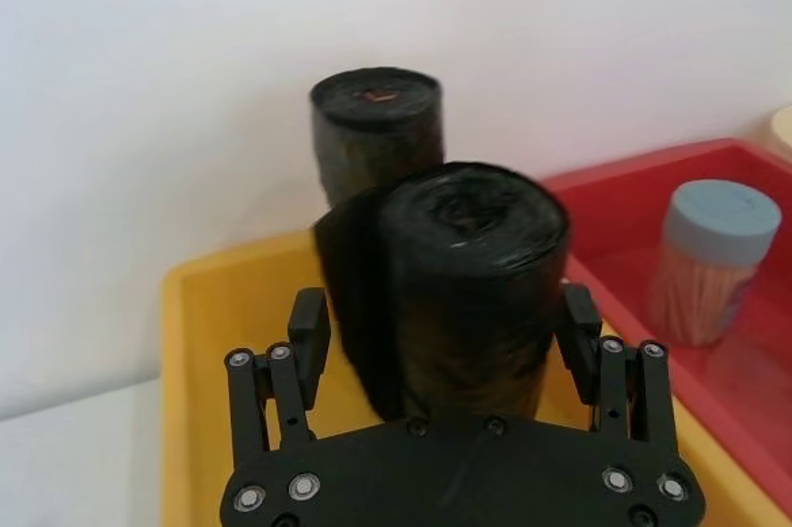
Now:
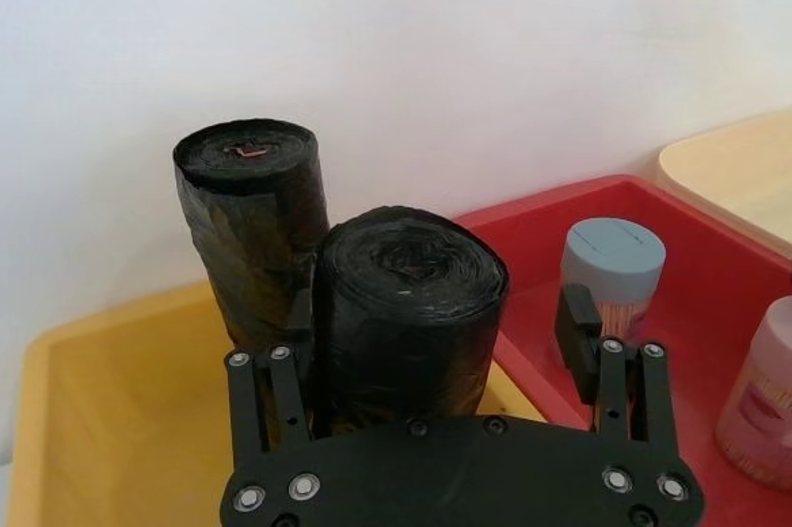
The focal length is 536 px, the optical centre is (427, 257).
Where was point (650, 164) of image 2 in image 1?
[761, 128]
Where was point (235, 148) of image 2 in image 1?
[365, 92]
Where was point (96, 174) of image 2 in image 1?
[233, 118]
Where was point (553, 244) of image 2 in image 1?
[656, 205]
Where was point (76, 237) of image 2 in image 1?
[212, 177]
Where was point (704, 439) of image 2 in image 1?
out of view
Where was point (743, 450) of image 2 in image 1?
out of view
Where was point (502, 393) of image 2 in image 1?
hidden
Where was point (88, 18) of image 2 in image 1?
out of view
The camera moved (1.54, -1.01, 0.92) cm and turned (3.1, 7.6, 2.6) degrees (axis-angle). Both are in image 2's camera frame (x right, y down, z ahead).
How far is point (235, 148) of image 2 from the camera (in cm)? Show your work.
In image 1: (365, 92)
Lens distortion: small
Corrected for the turn = (365, 92) rotated by (-3.1, -7.6, -2.6) degrees = (286, 124)
Disparity in x = 286 − 235 = 51 px
Pixels from centre = 286 − 427 = -141 px
Depth = (focal length × move right − pixels from centre × move ahead) ÷ disparity = (536 × 1.54 − (-141) × 0.92) ÷ 51 = (825.44 − (-129.72)) ÷ 51 = 955.16 ÷ 51 = 18.7 cm
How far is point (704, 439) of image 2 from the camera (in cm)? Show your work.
In image 1: out of view, so can't triangulate
Depth ≈ 28.2 cm
